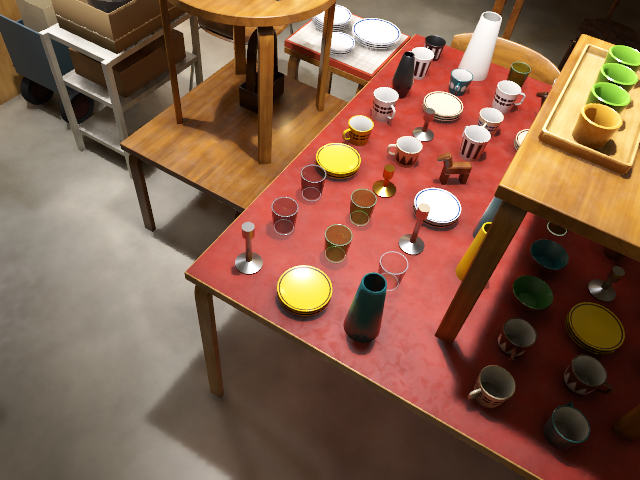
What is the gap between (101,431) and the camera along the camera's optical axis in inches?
69.32

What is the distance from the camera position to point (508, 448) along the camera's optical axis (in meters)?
1.13

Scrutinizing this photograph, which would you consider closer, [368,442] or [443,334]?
[443,334]

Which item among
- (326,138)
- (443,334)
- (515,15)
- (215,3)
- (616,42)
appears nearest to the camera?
(443,334)

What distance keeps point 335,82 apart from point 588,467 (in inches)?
95.63

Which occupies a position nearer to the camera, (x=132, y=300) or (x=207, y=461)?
(x=207, y=461)

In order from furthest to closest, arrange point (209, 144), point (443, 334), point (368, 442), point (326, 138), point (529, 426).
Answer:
point (209, 144), point (368, 442), point (326, 138), point (443, 334), point (529, 426)

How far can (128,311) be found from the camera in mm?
2045

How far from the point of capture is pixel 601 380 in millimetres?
1193

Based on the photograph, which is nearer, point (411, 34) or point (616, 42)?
point (616, 42)

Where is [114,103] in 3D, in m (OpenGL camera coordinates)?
(-0.810, 0.538, -2.142)

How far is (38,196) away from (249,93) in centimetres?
106.4

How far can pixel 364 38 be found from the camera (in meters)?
2.29

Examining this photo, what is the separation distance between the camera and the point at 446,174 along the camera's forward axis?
1.58 m

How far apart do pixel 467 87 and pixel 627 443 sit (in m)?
1.21

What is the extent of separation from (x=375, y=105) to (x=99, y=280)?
4.106 feet

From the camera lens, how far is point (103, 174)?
2475 mm

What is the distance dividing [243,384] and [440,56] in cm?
140.7

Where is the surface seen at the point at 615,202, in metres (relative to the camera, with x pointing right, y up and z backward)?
(0.488, 0.062, -0.898)

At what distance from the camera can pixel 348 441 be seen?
1.81m

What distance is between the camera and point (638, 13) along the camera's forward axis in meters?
3.94

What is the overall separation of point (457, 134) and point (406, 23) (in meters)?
2.09

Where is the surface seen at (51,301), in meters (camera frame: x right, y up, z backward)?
(-1.009, -0.231, -2.043)
